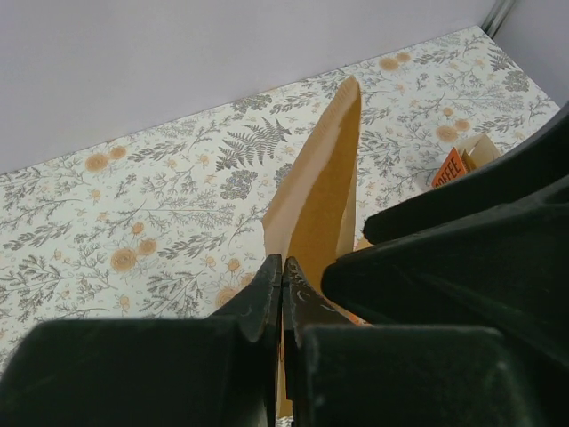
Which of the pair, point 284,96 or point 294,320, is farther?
point 284,96

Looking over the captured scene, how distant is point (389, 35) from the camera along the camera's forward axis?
0.704m

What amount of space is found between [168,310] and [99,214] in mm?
209

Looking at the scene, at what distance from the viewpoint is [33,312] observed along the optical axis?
509mm

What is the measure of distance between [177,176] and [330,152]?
0.511 m

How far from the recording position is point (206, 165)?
620 mm

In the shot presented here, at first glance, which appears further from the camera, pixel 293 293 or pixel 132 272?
pixel 132 272

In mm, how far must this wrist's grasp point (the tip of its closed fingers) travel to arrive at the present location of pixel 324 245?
20

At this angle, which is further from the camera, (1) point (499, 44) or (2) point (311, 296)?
(1) point (499, 44)

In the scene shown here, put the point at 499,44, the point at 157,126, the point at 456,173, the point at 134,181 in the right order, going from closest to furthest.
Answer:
1. the point at 456,173
2. the point at 134,181
3. the point at 157,126
4. the point at 499,44

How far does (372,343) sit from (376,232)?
5.90 inches

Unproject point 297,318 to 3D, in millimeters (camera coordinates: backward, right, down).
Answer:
(-79, 3, 23)

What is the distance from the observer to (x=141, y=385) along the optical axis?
30mm

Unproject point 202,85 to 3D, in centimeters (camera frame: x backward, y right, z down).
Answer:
(-62.5, -15.1, -23.7)

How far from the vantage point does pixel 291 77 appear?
69.5cm

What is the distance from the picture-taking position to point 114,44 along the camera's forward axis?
0.497 metres

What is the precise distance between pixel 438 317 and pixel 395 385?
0.282 ft

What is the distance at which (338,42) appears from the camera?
0.666m

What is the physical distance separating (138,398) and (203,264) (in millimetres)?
527

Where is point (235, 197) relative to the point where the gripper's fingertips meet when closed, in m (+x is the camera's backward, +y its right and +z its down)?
(-0.442, -0.084, -0.051)

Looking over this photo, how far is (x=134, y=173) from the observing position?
0.612 m

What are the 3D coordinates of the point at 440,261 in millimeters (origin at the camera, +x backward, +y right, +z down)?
(-102, 46, 13)

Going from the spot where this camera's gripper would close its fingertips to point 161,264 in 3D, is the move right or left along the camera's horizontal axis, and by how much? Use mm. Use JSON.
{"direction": "left", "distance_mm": 192}

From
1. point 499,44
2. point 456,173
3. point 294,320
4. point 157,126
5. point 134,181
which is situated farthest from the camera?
point 499,44

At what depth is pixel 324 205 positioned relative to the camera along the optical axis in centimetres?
14.7

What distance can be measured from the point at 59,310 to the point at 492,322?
1.909 ft

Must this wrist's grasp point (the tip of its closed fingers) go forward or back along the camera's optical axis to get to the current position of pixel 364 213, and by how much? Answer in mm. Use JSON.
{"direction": "forward", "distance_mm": 430}
